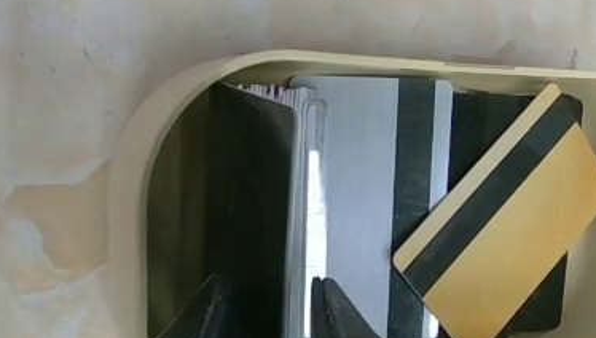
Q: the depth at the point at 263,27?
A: 8.2 in
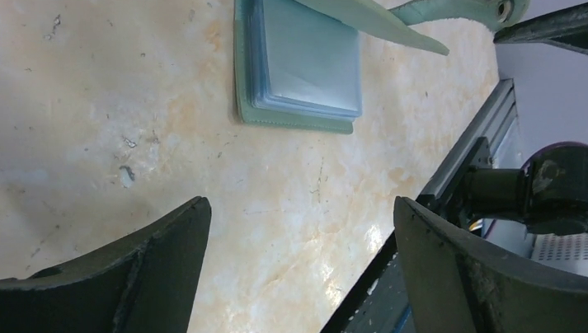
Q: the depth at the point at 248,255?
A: 8.1 in
